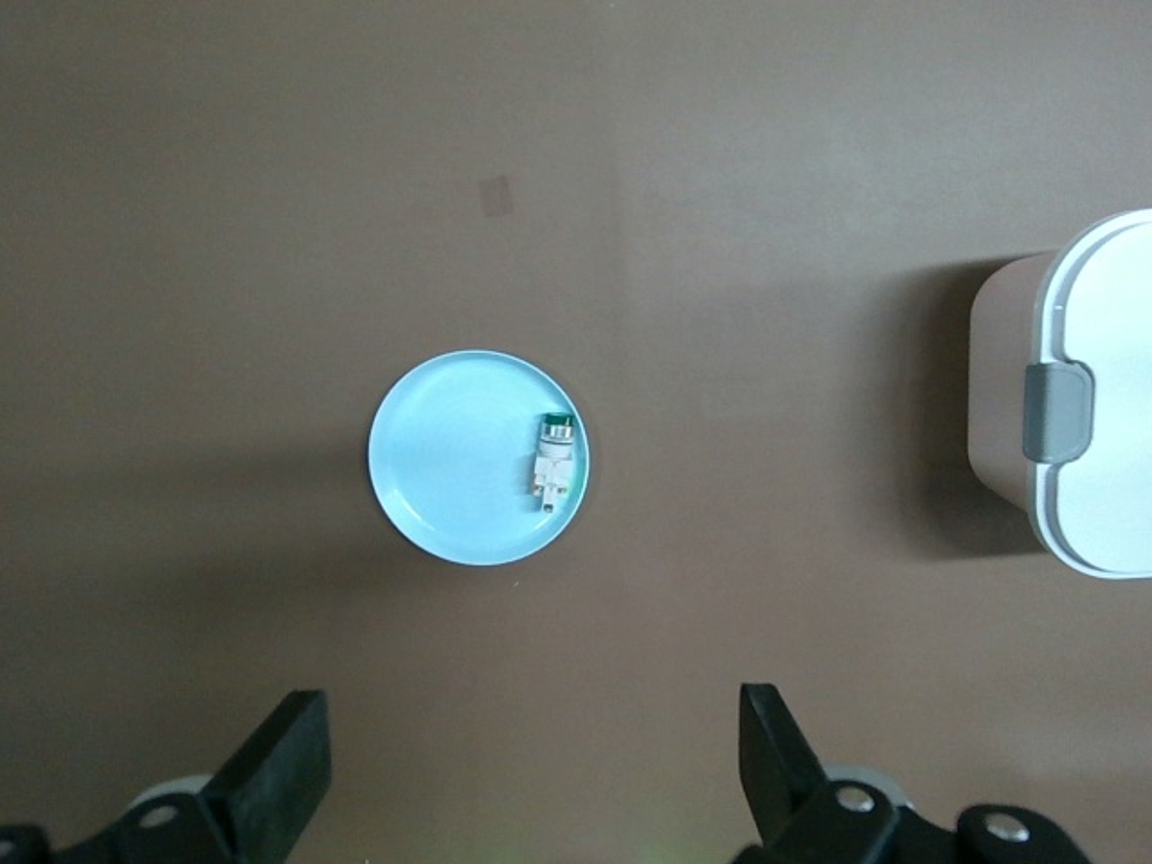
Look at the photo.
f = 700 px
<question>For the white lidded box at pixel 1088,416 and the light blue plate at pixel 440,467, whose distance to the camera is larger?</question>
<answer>light blue plate</answer>
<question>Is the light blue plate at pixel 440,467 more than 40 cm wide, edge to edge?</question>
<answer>no</answer>
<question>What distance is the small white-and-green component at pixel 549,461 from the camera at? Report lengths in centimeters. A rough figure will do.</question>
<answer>57</answer>
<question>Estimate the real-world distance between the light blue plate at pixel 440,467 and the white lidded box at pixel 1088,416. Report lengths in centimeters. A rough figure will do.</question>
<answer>47</answer>
